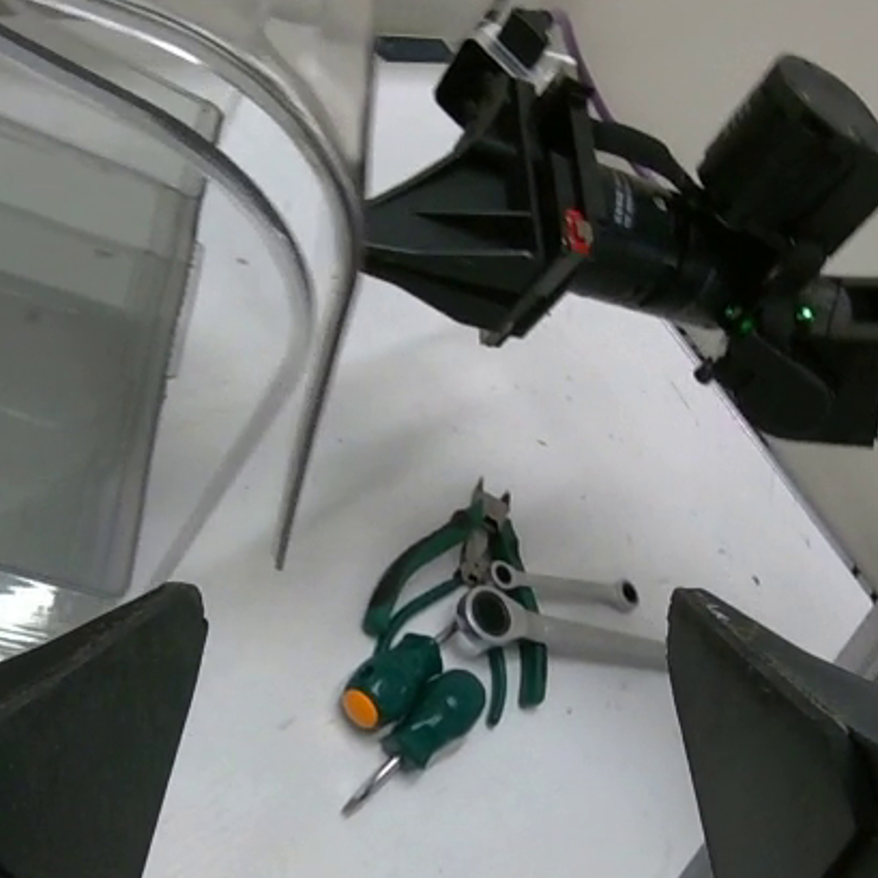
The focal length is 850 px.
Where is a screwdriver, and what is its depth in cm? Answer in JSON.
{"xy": [449, 705], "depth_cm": 44.7}
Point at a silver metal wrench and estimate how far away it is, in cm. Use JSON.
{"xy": [612, 593], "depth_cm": 58.4}
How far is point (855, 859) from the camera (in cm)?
7.7
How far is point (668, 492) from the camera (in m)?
0.68
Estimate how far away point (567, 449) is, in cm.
63.9
